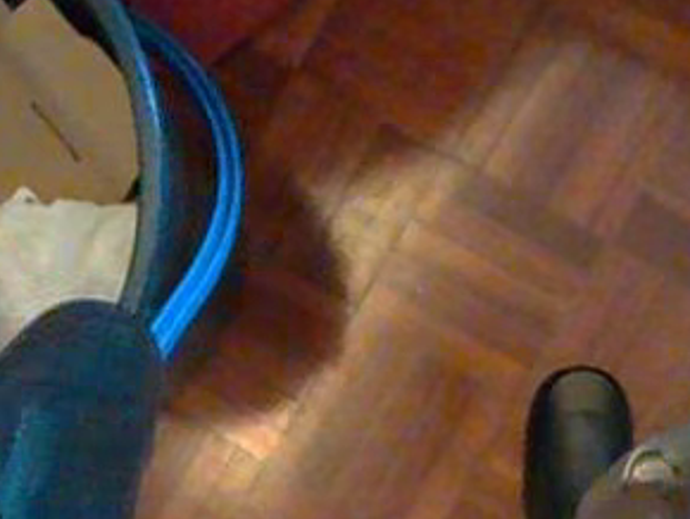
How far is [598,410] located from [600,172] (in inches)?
6.41

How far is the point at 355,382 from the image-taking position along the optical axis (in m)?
0.655

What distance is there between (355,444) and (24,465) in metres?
0.593

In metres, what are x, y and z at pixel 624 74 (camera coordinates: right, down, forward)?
(0.192, -0.127, 0.658)

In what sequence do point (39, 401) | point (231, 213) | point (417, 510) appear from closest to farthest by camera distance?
point (39, 401), point (231, 213), point (417, 510)

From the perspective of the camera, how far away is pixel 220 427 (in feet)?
2.171

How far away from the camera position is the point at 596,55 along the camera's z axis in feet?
2.169

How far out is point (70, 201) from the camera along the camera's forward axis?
519mm

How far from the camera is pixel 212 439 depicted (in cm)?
66.1

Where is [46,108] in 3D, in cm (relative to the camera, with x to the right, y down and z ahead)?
(-15.6, -7.8, 50.2)

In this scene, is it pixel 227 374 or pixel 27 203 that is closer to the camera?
pixel 27 203

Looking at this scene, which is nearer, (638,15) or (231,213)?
(231,213)

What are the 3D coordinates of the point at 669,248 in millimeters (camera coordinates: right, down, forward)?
(220, -7, 642)

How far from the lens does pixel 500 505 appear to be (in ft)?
2.084

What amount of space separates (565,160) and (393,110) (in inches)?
4.88

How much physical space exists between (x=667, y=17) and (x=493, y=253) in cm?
20.2

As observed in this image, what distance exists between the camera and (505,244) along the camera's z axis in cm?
65.5

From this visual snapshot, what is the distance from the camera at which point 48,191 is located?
53.0 cm

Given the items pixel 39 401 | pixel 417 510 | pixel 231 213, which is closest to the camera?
pixel 39 401

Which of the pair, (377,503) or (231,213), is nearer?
(231,213)

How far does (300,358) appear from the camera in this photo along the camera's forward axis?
0.662m

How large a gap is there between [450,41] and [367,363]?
232 mm

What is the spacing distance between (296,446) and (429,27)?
307 millimetres
